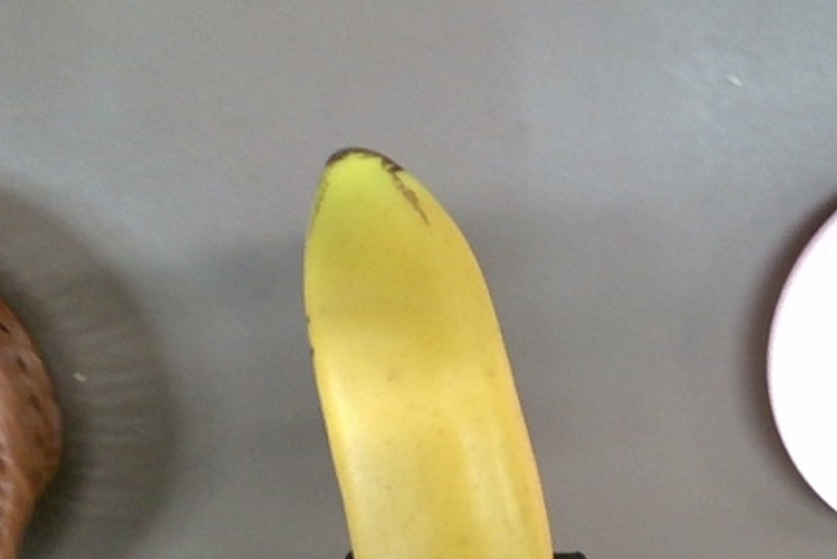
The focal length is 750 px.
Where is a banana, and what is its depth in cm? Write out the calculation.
Location: (429, 440)
Endpoints: (338, 476), (531, 451)
Size in the image = √((531 - 338)² + (476 - 451)²) = 195 px
Real size ≈ 3.4 cm
Depth = focal length × real size / size in the image = 750 × 3.4 / 195 = 13.1 cm
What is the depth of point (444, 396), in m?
0.12
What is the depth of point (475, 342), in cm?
13.0
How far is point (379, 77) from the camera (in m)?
0.36
